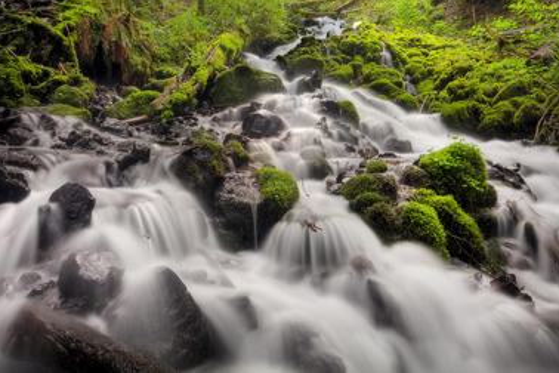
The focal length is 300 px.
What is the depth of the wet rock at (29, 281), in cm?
267.2
